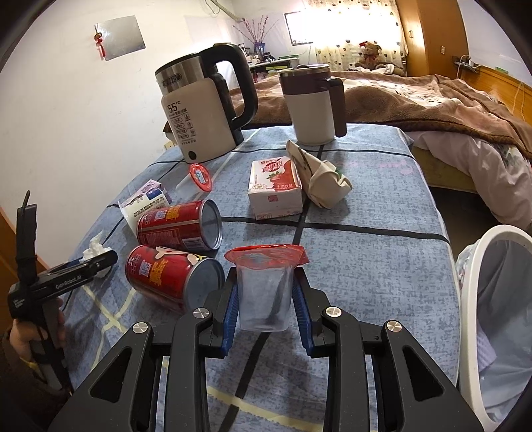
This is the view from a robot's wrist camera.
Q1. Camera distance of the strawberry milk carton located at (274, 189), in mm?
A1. 196 mm

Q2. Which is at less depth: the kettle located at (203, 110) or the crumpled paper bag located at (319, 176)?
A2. The crumpled paper bag

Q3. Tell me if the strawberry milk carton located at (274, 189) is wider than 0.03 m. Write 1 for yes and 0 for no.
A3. 1

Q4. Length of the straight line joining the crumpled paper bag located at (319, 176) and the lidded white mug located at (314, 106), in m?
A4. 0.168 m

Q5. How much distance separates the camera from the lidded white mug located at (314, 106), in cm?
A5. 27.5 cm

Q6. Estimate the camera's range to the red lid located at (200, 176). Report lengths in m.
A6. 0.275 m

